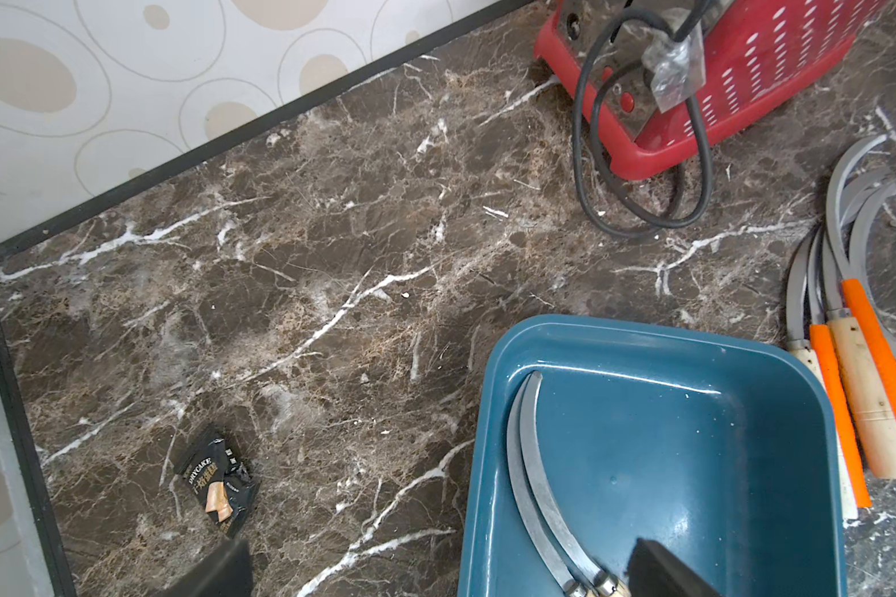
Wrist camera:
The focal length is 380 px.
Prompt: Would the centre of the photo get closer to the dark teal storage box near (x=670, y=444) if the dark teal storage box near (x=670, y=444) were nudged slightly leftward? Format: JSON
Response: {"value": "yes"}

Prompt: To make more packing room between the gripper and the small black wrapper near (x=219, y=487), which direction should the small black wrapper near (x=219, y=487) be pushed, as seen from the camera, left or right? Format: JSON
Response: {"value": "left"}

